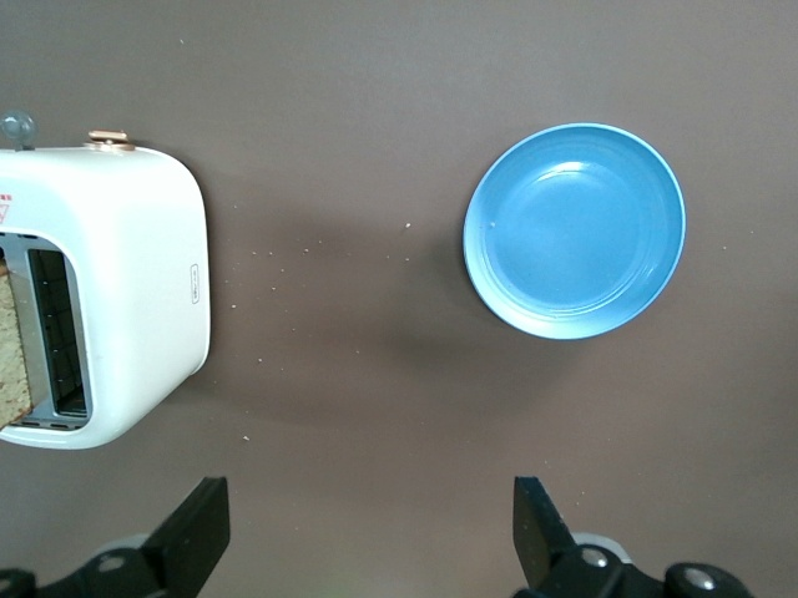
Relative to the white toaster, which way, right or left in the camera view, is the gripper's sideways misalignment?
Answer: Right
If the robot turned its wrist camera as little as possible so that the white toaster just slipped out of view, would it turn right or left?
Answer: Right
